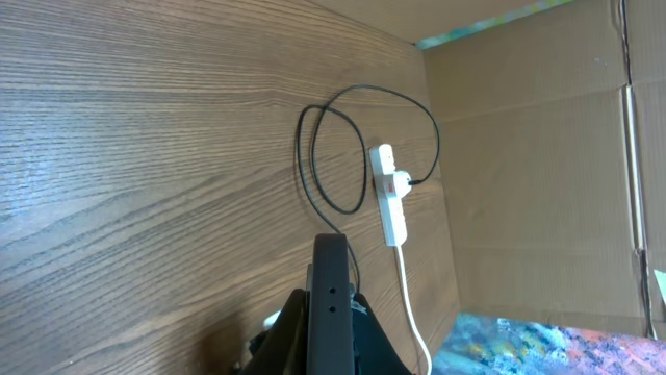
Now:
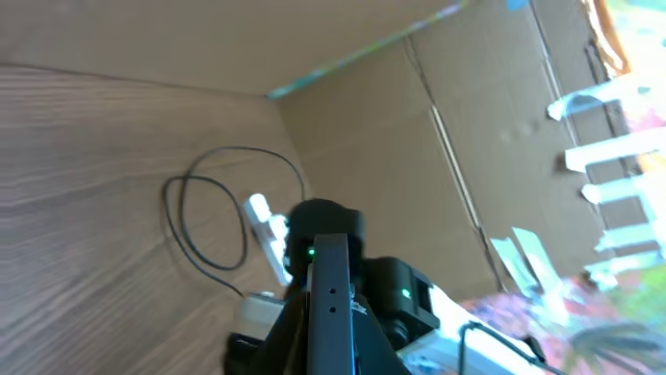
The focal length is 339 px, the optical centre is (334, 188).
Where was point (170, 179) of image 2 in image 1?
[310, 106]
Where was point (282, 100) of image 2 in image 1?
[430, 52]
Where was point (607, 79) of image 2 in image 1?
out of view
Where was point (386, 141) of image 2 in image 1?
[545, 119]
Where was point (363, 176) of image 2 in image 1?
[503, 154]
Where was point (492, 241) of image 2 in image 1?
[656, 273]
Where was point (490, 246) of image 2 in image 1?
[651, 278]
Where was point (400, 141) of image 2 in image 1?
[563, 122]
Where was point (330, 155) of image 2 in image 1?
[469, 123]
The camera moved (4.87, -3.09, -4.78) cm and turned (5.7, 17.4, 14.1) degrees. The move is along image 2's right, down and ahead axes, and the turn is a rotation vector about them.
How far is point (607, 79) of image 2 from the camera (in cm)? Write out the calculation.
Match in image 1: out of view, so can't triangulate
Depth ≈ 84.7 cm
